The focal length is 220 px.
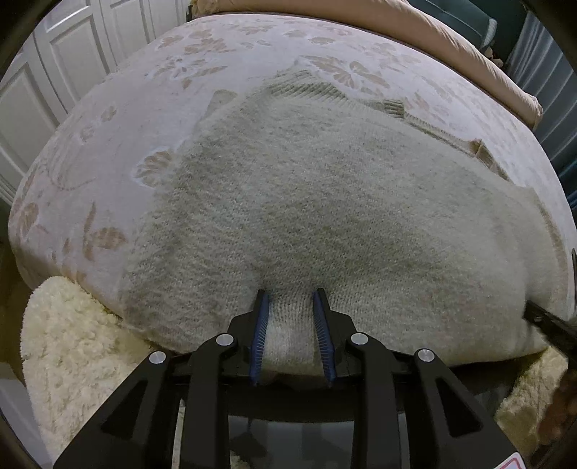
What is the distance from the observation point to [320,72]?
242mm

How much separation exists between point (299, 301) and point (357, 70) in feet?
1.173

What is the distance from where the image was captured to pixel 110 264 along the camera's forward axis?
12.4 cm

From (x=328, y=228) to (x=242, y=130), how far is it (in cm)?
8.3

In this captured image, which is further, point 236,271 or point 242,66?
point 242,66

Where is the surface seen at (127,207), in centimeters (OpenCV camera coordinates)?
(-12.5, -2.7, 13.9)

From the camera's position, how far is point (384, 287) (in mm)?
115

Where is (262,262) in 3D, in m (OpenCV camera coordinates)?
(-0.014, 0.010, 0.114)

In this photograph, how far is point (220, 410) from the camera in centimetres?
4.5

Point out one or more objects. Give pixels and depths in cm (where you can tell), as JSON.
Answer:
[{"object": "fluffy white rug", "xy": [69, 346]}, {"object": "sweater", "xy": [325, 202], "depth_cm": 11.9}, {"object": "bed", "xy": [119, 119], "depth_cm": 17.6}]

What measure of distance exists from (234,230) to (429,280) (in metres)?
0.116

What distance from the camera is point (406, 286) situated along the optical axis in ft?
0.375

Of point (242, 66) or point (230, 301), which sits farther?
point (242, 66)

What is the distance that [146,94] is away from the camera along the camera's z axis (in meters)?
0.195

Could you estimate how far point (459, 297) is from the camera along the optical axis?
10.9cm

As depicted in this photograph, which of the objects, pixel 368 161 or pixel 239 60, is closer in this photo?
pixel 368 161

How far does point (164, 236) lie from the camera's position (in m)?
0.103

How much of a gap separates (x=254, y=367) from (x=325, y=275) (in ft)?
0.208
